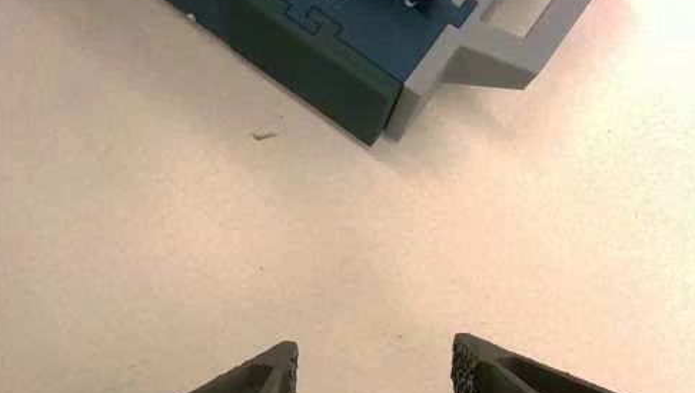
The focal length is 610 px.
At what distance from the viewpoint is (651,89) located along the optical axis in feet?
1.247

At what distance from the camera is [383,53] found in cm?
27.9

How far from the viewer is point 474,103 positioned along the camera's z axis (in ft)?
1.215

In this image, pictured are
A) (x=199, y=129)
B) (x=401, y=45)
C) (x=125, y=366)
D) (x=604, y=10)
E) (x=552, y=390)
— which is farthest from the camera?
(x=604, y=10)

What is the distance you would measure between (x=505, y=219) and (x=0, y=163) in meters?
0.292

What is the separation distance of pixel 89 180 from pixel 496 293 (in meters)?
0.242

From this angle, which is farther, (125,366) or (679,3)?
(679,3)

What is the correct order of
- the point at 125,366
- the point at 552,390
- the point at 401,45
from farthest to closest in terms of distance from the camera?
1. the point at 125,366
2. the point at 401,45
3. the point at 552,390

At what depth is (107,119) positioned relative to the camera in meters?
0.354

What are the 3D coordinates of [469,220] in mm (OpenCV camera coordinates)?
(71, 15, 356)

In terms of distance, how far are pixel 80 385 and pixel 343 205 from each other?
0.583 ft

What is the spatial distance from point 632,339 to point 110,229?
12.08 inches

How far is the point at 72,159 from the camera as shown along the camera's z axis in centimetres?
34.8

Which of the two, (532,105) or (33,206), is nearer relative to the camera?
(33,206)

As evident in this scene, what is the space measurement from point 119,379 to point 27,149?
0.142 meters

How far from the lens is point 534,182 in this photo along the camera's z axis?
36.3 centimetres

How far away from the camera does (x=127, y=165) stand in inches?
13.74

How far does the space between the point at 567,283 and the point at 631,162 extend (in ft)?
0.277

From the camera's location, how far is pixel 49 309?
0.330 metres

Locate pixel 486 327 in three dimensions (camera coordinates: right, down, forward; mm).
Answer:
(80, 76, 344)

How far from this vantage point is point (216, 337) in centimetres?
33.3

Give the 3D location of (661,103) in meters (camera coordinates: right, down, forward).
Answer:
(0.191, -0.056, 0.379)

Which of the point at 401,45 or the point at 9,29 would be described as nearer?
the point at 401,45
